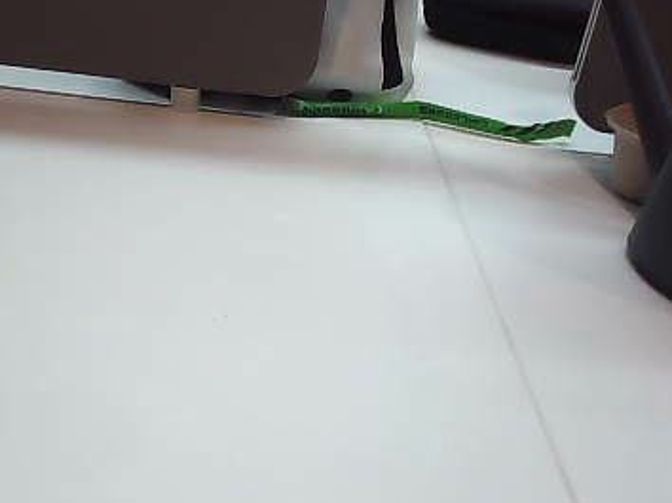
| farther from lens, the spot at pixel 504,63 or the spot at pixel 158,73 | The spot at pixel 504,63. |
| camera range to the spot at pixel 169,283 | 45 cm. |
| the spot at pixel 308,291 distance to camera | 46 cm. |
